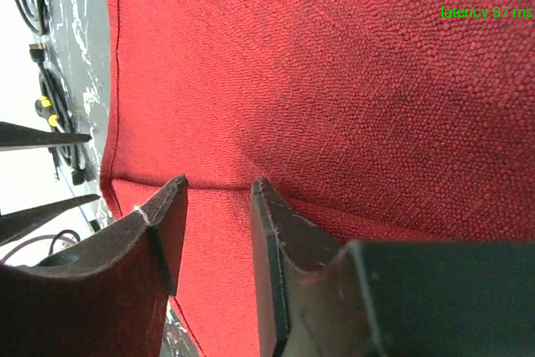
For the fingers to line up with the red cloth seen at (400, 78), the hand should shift 4.7 centimeters right.
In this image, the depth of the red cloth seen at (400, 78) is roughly 9.7 centimeters.
